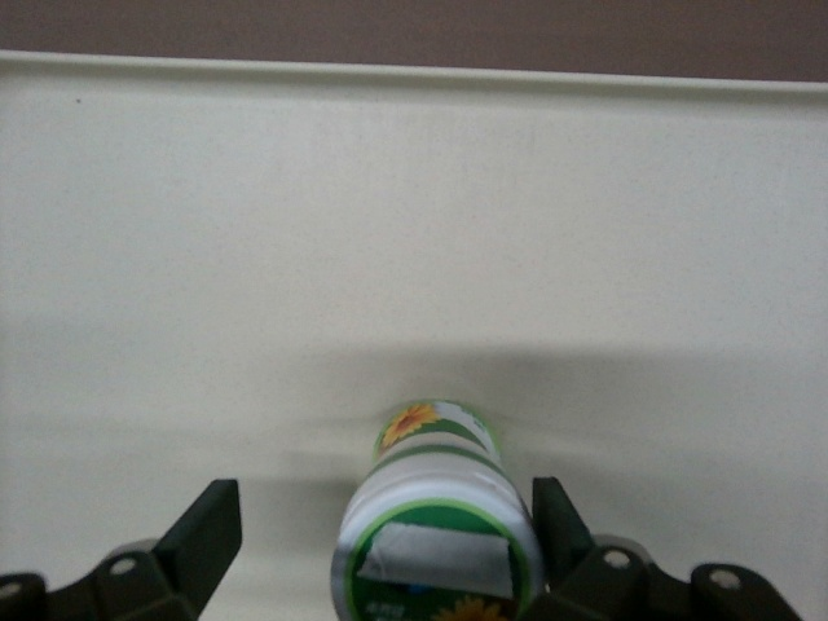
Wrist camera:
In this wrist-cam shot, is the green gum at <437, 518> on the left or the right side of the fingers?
right
